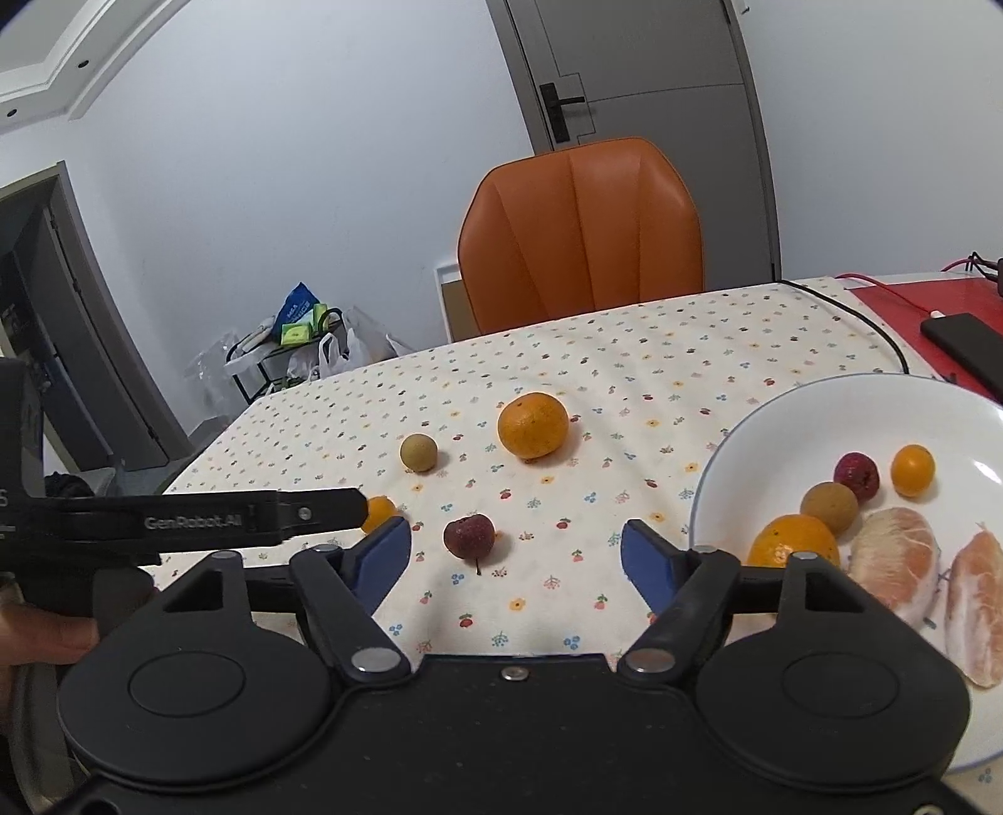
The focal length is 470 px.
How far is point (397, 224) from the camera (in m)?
1.790
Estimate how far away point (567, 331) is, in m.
0.456
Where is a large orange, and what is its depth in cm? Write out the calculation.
Pixel: (531, 422)
Opposite edges: (499, 439), (566, 411)
Span in pixels = sqrt((566 - 499)^2 + (439 - 411)^2) = 73 px
Actual span ≈ 4.5 cm
Depth = focal length * actual span / span in pixels = 470 * 4.5 / 73 = 29.0 cm
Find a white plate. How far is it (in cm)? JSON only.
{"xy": [788, 445], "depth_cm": 20.7}
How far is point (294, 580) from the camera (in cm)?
7.8
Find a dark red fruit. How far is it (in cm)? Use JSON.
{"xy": [854, 471], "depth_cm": 17.5}
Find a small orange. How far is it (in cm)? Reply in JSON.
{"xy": [792, 533], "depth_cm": 14.9}
